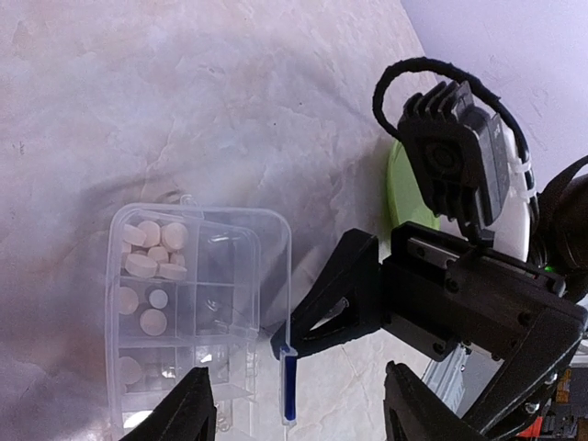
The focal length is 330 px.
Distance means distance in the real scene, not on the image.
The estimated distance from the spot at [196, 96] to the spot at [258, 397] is 16 cm.
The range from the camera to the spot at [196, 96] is 16 cm.
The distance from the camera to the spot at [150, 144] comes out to 14 cm.
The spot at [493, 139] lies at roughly 9 cm from the camera.
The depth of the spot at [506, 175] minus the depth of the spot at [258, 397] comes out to -5 cm.
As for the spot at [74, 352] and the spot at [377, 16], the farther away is the spot at [377, 16].
